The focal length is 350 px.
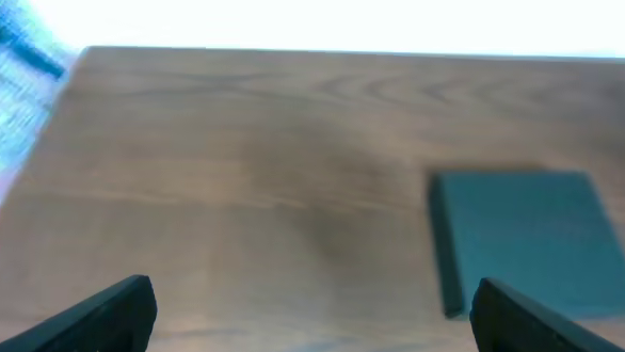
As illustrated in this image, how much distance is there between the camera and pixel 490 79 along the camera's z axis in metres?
0.663

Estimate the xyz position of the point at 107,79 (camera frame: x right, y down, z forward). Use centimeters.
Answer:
(-41.7, -19.6, 69.3)

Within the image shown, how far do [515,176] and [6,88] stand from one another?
83.0 centimetres

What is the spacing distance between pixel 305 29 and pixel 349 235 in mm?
419

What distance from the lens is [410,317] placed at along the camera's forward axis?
0.468 m

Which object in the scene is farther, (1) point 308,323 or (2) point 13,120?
(2) point 13,120

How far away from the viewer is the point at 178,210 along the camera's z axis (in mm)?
550

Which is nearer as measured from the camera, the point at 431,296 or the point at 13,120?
the point at 431,296

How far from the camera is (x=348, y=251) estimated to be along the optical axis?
0.513 metres

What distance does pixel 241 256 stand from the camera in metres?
0.512

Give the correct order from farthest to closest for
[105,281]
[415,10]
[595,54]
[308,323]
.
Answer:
[595,54], [415,10], [105,281], [308,323]

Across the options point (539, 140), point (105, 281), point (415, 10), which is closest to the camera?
point (105, 281)

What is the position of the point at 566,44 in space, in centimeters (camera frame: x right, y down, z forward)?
(50.2, -26.0, 67.7)

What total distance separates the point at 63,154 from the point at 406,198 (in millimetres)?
601

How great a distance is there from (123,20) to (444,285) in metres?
0.765

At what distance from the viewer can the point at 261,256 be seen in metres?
0.512

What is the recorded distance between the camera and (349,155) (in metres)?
0.590

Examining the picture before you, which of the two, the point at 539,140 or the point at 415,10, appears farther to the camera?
the point at 415,10

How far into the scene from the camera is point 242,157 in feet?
1.952

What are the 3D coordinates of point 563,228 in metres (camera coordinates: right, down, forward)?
(0.314, 0.066, 0.432)

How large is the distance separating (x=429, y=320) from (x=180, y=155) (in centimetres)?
46.9

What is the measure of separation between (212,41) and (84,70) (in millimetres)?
272

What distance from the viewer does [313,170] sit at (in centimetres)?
57.9
